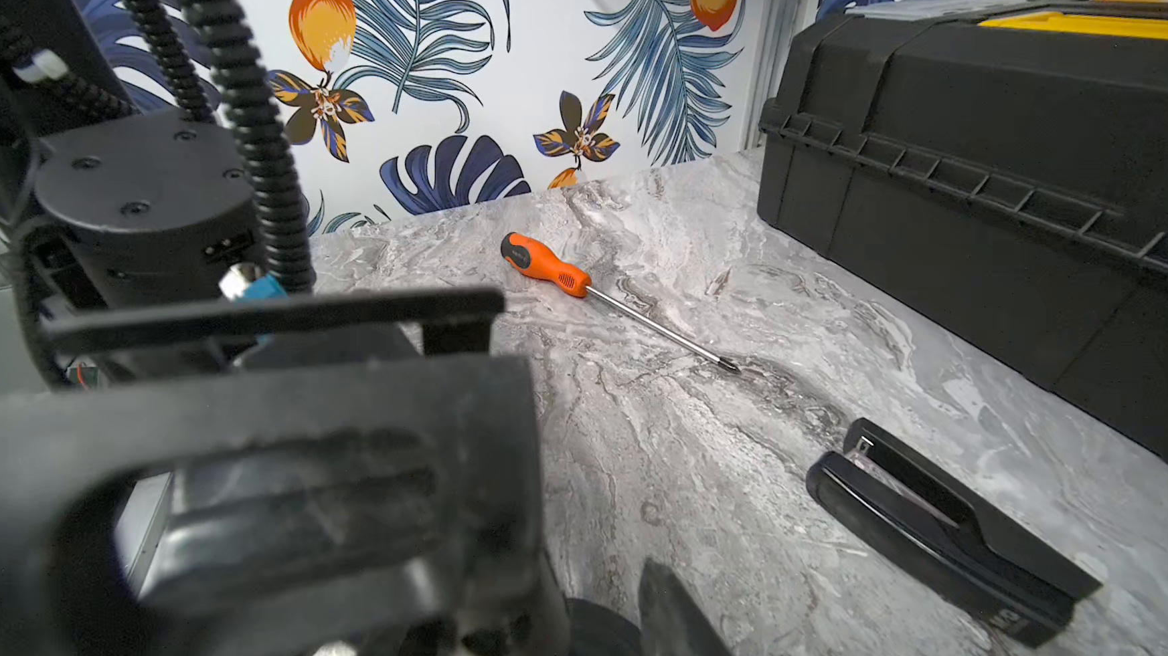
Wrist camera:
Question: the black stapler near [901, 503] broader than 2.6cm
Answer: Yes.

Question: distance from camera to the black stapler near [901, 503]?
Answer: Roughly 22.0cm.

